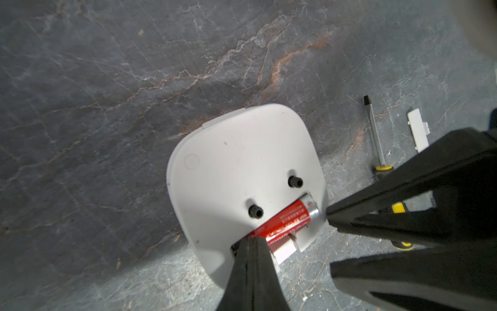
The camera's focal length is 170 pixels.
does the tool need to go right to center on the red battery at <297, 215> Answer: Yep.
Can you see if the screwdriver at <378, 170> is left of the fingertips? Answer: Nope.
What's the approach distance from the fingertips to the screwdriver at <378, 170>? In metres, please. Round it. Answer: 0.10 metres.
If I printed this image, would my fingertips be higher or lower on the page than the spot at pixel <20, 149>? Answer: Lower.
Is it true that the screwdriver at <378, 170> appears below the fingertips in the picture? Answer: Nope.
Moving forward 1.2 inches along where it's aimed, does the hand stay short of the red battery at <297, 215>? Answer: Nope.
